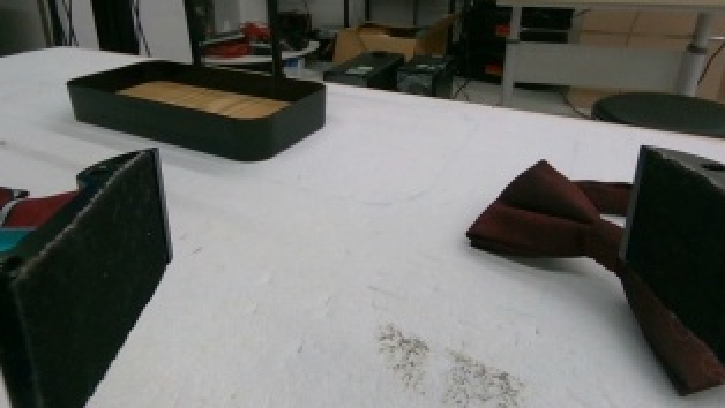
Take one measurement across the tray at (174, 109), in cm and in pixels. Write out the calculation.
True size ~ 19.7 cm
Opposite edges: (71, 91), (320, 127)
Size in the image = sqrt((320 - 71)**2 + (127 - 91)**2) = 252 px
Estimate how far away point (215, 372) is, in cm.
16.7
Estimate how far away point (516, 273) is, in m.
0.214
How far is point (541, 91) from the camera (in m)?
2.745
